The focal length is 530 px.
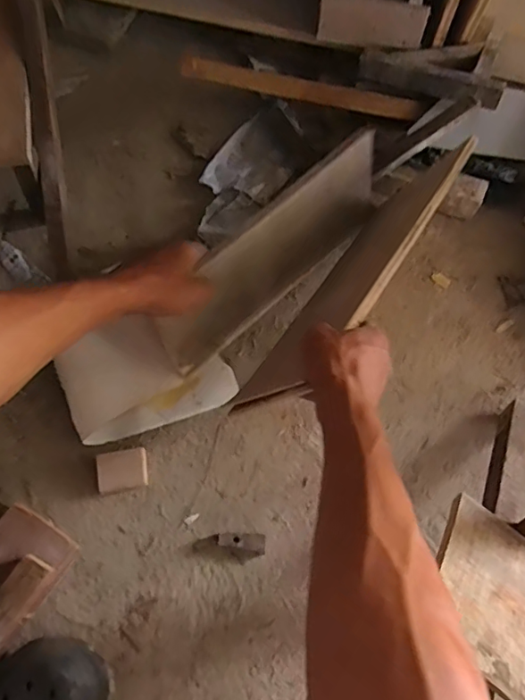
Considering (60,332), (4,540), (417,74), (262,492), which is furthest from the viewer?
(417,74)

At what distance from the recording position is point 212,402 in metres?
0.648

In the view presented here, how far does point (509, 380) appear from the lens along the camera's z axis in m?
0.673

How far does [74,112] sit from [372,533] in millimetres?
759

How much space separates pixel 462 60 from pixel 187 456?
2.212 feet

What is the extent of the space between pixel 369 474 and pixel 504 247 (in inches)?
22.20

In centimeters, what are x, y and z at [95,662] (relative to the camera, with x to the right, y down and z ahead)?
(-15.2, 28.4, 48.4)

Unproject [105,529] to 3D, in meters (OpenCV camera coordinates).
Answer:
(-0.171, 0.195, 0.579)

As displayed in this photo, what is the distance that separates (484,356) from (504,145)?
0.314 metres

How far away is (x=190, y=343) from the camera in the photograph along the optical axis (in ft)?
1.977

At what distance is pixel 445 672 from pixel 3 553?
475mm

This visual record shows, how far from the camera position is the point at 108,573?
0.564 m

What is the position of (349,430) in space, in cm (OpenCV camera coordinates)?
(5.5, 5.1, 33.7)

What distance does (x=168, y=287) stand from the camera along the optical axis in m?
0.482

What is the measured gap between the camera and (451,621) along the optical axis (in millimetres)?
232

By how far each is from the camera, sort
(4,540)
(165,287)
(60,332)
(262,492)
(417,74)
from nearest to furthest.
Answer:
(60,332)
(165,287)
(4,540)
(262,492)
(417,74)

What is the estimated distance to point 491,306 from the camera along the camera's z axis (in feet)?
2.349

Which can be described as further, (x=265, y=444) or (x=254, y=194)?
(x=254, y=194)

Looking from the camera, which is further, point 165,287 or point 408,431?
point 408,431

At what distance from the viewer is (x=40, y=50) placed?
2.167ft

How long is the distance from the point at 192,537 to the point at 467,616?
11.92 inches

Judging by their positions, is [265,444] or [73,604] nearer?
[73,604]

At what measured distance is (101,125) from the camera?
79.2 centimetres
